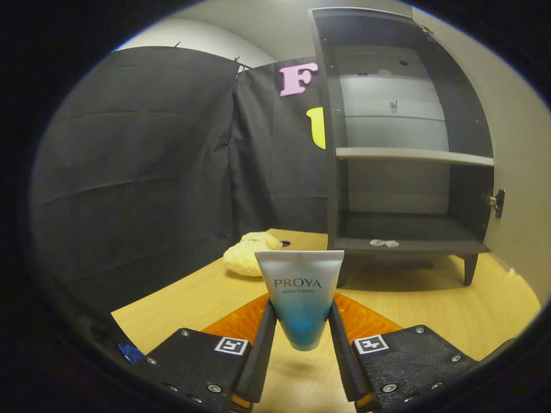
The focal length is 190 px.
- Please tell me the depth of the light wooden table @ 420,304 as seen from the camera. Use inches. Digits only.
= 9.5
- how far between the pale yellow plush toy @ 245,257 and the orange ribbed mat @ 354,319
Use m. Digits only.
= 0.390
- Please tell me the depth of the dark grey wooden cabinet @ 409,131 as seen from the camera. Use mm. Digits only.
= 423
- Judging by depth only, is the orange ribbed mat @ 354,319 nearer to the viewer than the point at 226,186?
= Yes
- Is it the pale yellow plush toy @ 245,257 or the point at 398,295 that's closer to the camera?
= point at 398,295
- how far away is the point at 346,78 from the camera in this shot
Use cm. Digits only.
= 46.8
